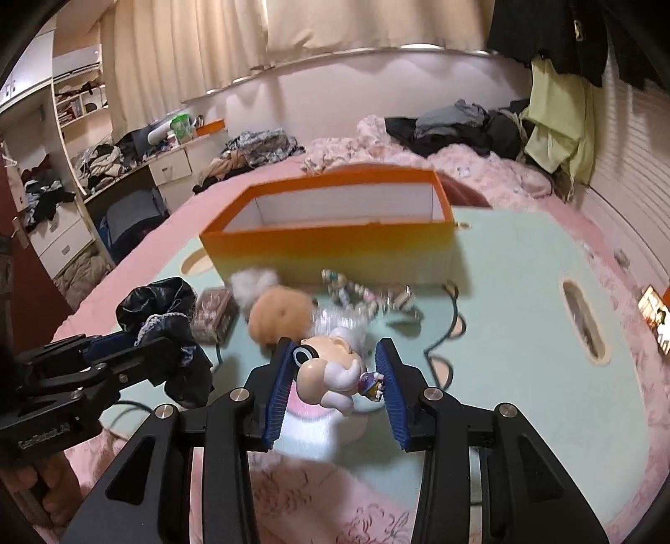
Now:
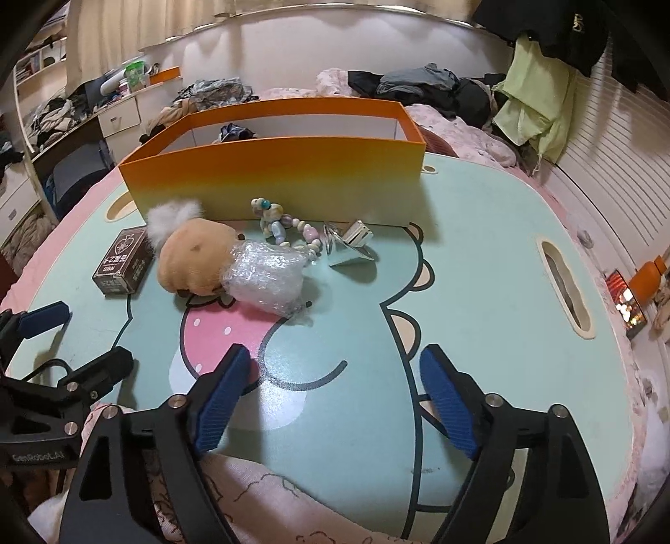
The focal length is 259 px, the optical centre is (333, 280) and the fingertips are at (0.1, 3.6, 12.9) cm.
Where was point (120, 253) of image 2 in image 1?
[209, 310]
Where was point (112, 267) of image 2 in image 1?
[203, 321]
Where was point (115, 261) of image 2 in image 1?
[205, 317]
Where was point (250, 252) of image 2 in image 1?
[326, 316]
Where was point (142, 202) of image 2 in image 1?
[223, 267]
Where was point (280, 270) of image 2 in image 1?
[349, 329]
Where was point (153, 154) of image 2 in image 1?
[227, 226]
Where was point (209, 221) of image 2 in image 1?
[288, 289]
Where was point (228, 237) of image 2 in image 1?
[305, 302]
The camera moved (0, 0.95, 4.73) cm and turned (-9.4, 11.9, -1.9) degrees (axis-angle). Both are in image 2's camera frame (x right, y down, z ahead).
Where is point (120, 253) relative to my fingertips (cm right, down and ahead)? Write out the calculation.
Same point in image 1: (209, 310)
Lens distortion: too large to triangulate
Estimated depth ≈ 14.1 cm
Right of the camera ≈ -15.6 cm
Down from the camera ≈ -2.0 cm
From the fingertips = (right, down, depth) - fingertips = (-15.6, -2.0, 14.1) - (0.1, 3.6, 12.9) = (-15.7, -5.6, 1.2) cm
Is that point where the fingertips would close? no
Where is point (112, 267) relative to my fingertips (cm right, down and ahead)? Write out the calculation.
Same point in image 1: (203, 321)
Lens distortion: too large to triangulate
Estimated depth ≈ 13.2 cm
Right of the camera ≈ -15.6 cm
Down from the camera ≈ -1.0 cm
From the fingertips = (right, down, depth) - fingertips = (-15.6, -1.0, 13.2) - (0.1, 3.6, 12.9) = (-15.7, -4.6, 0.3) cm
Is that point where the fingertips would close? no
